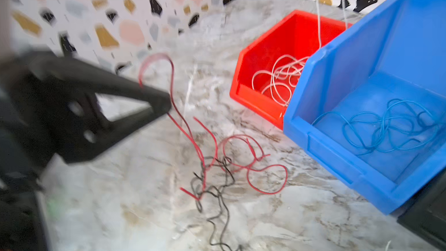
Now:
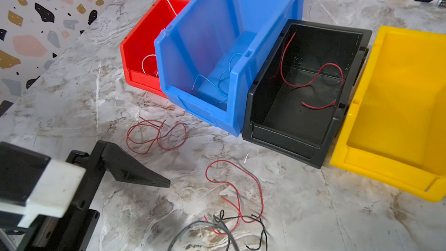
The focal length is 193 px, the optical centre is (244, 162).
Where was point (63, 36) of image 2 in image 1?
[163, 32]
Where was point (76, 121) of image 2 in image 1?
[159, 121]
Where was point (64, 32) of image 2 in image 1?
[165, 27]
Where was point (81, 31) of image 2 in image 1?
[180, 31]
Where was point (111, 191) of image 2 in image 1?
[184, 222]
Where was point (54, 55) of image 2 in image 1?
[149, 47]
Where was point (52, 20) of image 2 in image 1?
[159, 14]
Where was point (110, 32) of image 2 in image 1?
[211, 37]
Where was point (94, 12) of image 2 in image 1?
[196, 16]
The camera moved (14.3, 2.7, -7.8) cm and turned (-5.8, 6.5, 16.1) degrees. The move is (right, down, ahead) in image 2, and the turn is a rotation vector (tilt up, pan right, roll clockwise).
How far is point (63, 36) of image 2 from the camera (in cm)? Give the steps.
Match in image 1: (163, 32)
Lens distortion: small, but non-square pixels can throw off triangulation
Estimated depth ≈ 57.3 cm
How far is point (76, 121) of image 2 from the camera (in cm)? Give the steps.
Match in image 1: (159, 121)
Lens distortion: small
Corrected for the turn = (159, 121) rotated by (5.8, -6.5, -16.1) degrees = (118, 128)
Disparity in x = 118 - 76 = 42 px
Pixels from centre = 118 - 244 = -126 px
Depth = (focal length × move right - pixels from centre × move ahead) / disparity = (193 × 14.3 - (-126) × (-7.8)) / 42 = (2759.9 - 982.8) / 42 = 1777.1 / 42 = 42.3 cm
